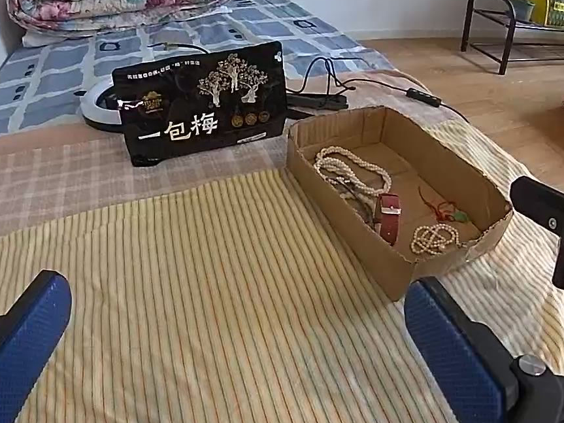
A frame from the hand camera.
Pick the clothes rack seen at column 498, row 16 as your reference: is the black snack bag seen at column 197, row 102 to the left or to the right in the frame? Format: JSON
Answer: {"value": "left"}
Looking at the gripper camera image, is the black snack bag seen at column 197, row 102 wider than 3 in? Format: JSON
Answer: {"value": true}
To get to the box seen at column 378, row 135 in this view, which way must the black snack bag seen at column 197, row 102 slide, left or right? Format: JSON
Answer: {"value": "right"}
